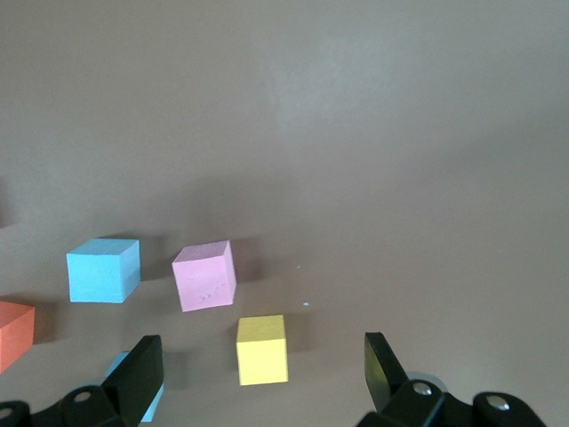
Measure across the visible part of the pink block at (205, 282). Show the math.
Physical size ≈ 7.9 cm
Endpoints: (199, 244), (209, 307)
Apparent size = sqrt((209 - 199)^2 + (307 - 244)^2) = 64 px
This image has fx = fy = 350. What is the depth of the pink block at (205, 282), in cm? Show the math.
Distance = focal length * physical size / apparent size = 350 * 7.9 / 64 = 43.2 cm
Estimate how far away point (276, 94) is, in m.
0.41
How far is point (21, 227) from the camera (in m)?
0.43
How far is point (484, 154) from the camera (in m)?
0.44
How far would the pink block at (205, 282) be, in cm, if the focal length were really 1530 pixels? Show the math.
Distance = focal length * physical size / apparent size = 1530 * 7.9 / 64 = 188.9 cm
